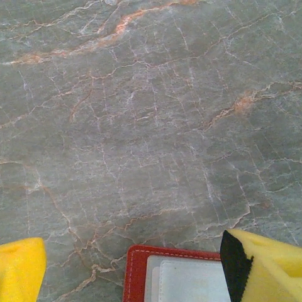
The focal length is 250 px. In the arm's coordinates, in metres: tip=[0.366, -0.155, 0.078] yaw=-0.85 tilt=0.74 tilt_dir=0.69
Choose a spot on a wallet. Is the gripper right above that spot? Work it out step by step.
Wallet: at (137, 276)
Spot straight below the gripper: (131, 235)
Error right in the image ≈ 0.004 m
Error up in the image ≈ -0.023 m
Image right, in the arm's axes = (cos(yaw), sin(yaw)) = (cos(-0.85), sin(-0.85)) = (0.660, -0.751)
Image up, in the arm's axes = (-sin(yaw), cos(yaw)) = (0.751, 0.660)
Move = error right × image right + error up × image up = 0.004 × (0.660, -0.751) + (-0.023) × (0.751, 0.660) = (-0.015, -0.018) m
New position = tip + move = (0.366, -0.155) + (-0.015, -0.018) = (0.351, -0.173) m
Length of the move = √((-0.015)² + (-0.018)²) = 0.023 m
Lined up (within 0.02 m)? 0.023 ≥ 0.02, so no
